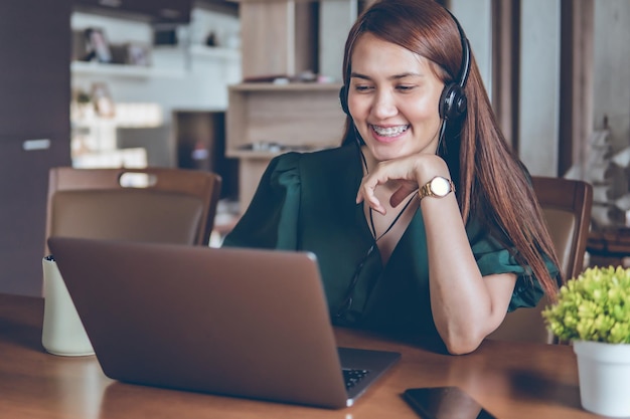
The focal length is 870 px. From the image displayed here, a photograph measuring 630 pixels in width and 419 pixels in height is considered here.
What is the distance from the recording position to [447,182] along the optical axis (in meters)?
1.28

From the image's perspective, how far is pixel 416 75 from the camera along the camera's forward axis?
4.56 feet

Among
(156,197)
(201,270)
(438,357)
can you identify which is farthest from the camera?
(156,197)

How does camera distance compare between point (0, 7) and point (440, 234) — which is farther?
point (0, 7)

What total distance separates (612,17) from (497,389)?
2738mm

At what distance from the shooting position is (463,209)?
4.64 feet

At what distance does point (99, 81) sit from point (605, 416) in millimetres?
6821

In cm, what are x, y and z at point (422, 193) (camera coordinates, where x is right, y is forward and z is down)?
(16, 128, -2)

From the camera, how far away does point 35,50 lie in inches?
172

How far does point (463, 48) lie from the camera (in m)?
1.42

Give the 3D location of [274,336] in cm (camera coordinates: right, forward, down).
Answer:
(-4, 91, 13)

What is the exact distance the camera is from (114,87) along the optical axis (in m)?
7.50

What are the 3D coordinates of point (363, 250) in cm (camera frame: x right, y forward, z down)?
(8, 148, 7)

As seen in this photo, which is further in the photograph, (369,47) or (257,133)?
(257,133)

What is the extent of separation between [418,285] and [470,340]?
0.85 ft

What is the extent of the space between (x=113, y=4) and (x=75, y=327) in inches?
233

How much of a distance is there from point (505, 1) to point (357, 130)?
7.58 feet

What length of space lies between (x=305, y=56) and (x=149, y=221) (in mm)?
2243

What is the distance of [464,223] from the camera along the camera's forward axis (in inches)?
55.3

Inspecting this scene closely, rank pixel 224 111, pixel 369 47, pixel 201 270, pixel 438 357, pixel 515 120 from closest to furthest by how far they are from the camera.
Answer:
pixel 201 270 → pixel 438 357 → pixel 369 47 → pixel 515 120 → pixel 224 111

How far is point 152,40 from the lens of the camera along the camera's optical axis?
8086mm

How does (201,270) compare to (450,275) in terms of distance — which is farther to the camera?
(450,275)

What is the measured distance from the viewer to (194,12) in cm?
830
